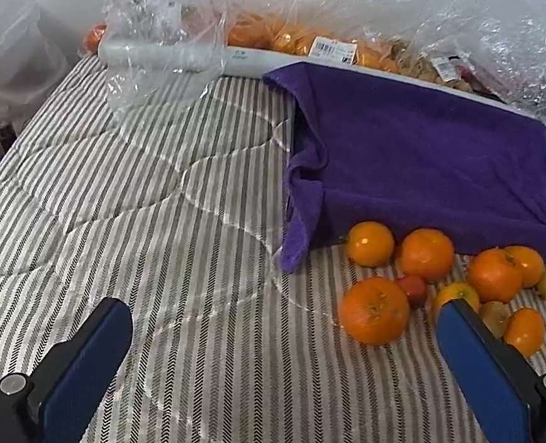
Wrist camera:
Input: Could you estimate how far the purple towel at [424, 159] is from the camera? Round it.
Output: Roughly 35 centimetres
Input: Estimate the camera's range to the spot at [93, 290]. Round it.
Output: Roughly 23 centimetres
Input: need distance the purple towel at [424, 159] to the small red fruit at [414, 287]
Round it.
Output: Roughly 16 centimetres
Input: What's farther from the viewpoint: the small red fruit at [414, 287] or the spot at [423, 132]?
Output: The spot at [423, 132]
